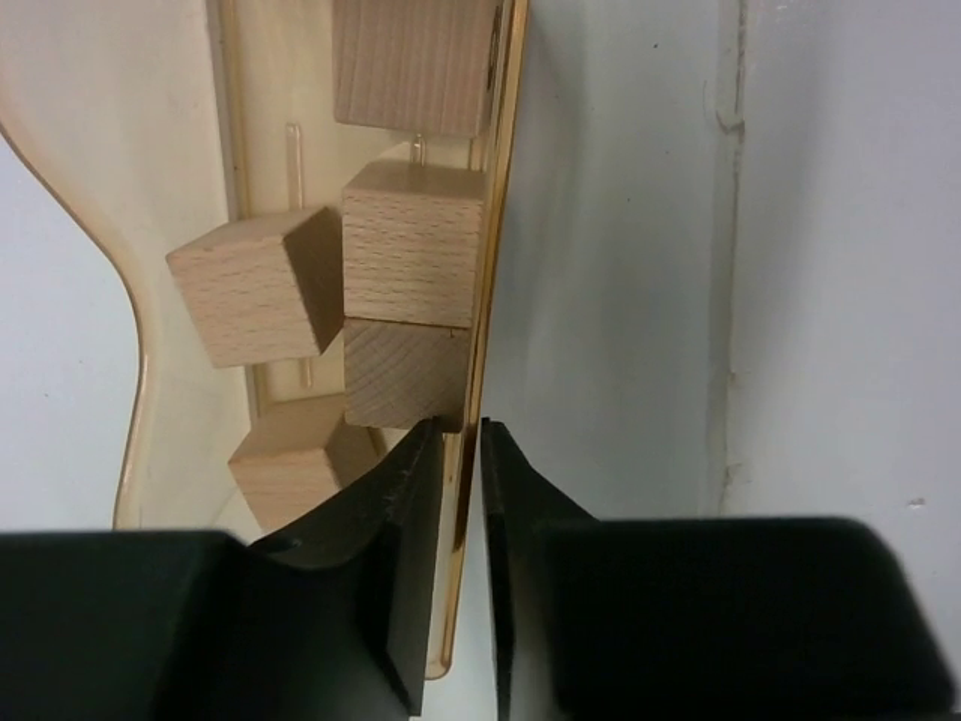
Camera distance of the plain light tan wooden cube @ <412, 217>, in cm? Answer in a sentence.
Relative to the camera, the plain light tan wooden cube @ <412, 217> sits at a depth of 12.4 cm.
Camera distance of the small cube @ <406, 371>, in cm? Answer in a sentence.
Relative to the camera, the small cube @ <406, 371> sits at a depth of 14.1 cm.
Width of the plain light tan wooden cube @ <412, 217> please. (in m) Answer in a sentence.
The width across the plain light tan wooden cube @ <412, 217> works out to 0.029 m.
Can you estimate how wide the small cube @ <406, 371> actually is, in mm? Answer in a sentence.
The true width of the small cube @ <406, 371> is 29 mm.
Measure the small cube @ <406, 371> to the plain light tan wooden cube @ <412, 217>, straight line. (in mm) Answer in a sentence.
Measured point to point, the small cube @ <406, 371> and the plain light tan wooden cube @ <412, 217> are 37 mm apart.
